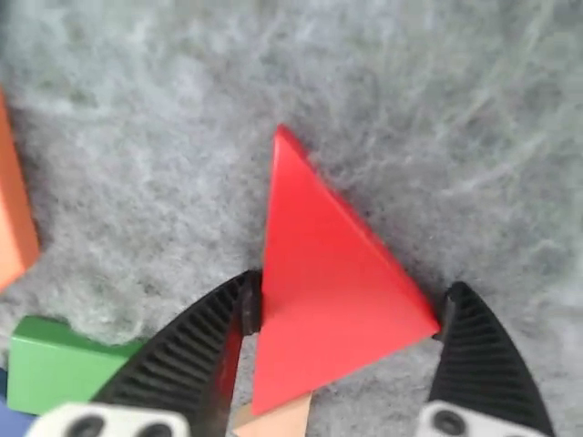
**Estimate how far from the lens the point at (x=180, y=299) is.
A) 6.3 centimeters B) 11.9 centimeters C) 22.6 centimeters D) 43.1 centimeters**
B

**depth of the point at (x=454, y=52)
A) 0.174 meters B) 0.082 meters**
B

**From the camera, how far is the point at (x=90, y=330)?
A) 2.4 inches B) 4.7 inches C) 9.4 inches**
B

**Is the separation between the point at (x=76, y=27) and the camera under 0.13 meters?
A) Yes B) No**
A

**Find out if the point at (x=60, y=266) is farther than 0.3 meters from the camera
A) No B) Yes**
A

